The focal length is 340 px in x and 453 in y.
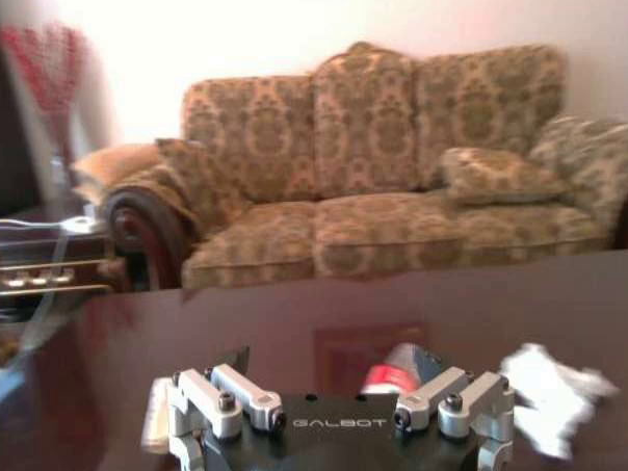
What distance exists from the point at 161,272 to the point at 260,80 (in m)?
0.944

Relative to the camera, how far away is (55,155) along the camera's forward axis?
200.5 cm

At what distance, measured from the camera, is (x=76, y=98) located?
2.154 metres

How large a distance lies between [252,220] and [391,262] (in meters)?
0.672

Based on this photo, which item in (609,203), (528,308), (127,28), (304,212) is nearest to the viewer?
(528,308)

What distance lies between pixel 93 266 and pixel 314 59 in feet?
4.774

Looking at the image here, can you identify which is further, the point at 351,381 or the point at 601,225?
the point at 601,225

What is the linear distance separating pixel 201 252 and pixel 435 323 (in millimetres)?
983

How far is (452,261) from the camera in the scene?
4.158ft

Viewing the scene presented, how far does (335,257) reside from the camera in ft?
4.252

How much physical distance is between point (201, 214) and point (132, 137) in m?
1.095

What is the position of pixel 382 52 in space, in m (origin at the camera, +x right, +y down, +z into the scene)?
(0.372, -0.747, 1.853)

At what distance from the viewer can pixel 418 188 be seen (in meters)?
1.836

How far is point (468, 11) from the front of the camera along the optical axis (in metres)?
1.966

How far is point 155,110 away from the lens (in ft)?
7.072

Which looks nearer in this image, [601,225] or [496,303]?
[496,303]

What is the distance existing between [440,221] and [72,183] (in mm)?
2133

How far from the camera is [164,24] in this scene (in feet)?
6.715

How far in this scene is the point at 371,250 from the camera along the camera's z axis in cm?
128.1

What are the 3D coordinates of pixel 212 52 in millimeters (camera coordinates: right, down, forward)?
(-618, -839, 2070)

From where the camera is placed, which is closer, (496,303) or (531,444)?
(531,444)

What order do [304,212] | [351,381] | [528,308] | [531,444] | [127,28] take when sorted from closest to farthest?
[531,444] < [351,381] < [528,308] < [304,212] < [127,28]

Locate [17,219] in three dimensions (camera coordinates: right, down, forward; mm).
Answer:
(-1534, -60, 1724)
